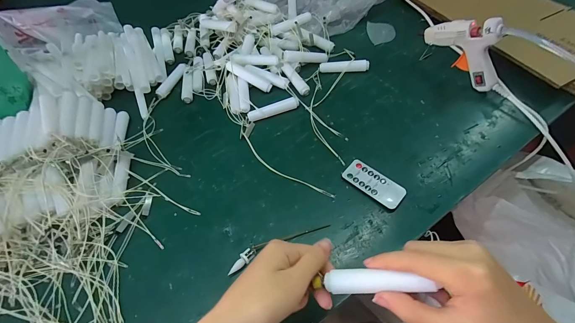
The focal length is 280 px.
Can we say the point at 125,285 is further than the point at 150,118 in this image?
No

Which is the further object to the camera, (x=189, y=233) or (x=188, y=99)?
(x=188, y=99)

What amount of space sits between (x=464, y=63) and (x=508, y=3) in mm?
237

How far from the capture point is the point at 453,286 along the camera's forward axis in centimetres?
18.8

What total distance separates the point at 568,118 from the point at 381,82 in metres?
1.176

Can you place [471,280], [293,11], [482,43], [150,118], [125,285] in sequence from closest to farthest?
[471,280] < [125,285] < [482,43] < [150,118] < [293,11]

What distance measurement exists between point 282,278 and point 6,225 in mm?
380

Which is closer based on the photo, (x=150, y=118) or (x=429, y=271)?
(x=429, y=271)

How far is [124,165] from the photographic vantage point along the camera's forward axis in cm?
43.0

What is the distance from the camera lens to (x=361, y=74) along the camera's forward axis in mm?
522

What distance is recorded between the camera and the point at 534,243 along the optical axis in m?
0.541

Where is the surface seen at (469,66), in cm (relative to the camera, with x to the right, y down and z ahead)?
(30.4, -15.9, 46.2)

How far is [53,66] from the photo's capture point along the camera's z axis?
50.5 centimetres

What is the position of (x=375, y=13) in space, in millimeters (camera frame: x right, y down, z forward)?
(194, -328, 616)

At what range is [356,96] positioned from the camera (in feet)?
1.611

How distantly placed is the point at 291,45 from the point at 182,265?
0.451m

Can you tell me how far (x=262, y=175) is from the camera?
41.6 centimetres

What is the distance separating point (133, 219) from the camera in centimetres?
38.8

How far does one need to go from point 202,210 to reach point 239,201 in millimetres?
54

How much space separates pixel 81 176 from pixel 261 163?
0.254 metres

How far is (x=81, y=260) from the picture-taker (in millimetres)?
357

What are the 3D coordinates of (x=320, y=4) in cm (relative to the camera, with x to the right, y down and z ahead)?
(7.2, -33.6, 59.4)

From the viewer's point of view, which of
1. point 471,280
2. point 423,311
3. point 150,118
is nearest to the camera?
point 471,280
